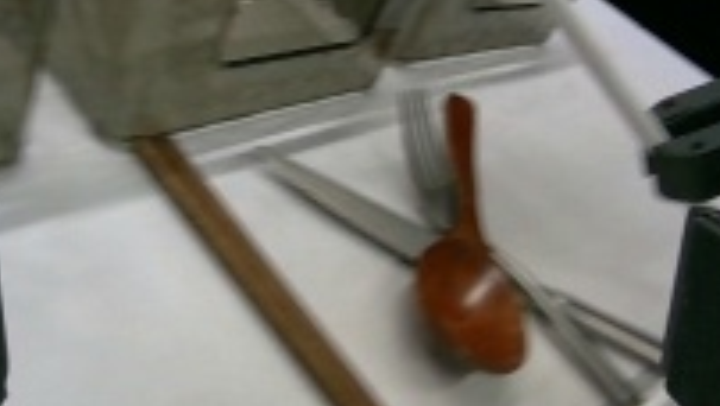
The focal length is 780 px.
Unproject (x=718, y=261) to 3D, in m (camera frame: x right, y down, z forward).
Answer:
(0.038, 0.006, 0.088)

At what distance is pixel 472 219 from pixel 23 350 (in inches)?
6.80

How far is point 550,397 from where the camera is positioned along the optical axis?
27.2cm

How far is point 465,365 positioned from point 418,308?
2.5 cm

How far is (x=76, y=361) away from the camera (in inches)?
7.95

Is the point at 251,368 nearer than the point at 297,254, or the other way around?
the point at 251,368

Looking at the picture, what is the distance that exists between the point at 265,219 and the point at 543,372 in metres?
0.111

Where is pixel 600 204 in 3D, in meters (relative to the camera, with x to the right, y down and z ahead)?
(0.112, 0.001, 0.380)

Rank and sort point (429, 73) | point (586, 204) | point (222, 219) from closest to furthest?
1. point (222, 219)
2. point (586, 204)
3. point (429, 73)

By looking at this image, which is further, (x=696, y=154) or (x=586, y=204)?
(x=586, y=204)

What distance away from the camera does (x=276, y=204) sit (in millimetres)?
282

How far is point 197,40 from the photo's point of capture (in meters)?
0.251

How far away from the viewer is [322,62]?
0.318 meters

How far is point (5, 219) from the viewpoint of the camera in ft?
0.736

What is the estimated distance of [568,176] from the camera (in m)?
0.386

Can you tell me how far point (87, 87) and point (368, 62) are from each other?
5.17 inches

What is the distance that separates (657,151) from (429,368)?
9.6 centimetres

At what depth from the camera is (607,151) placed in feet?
1.396

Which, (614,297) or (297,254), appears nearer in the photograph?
(297,254)

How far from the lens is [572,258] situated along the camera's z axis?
33.8 centimetres

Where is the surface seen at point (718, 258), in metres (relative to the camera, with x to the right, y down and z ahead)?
(0.038, 0.006, 0.088)

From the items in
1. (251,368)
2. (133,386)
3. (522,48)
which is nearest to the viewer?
(133,386)

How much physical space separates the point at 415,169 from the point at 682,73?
302mm
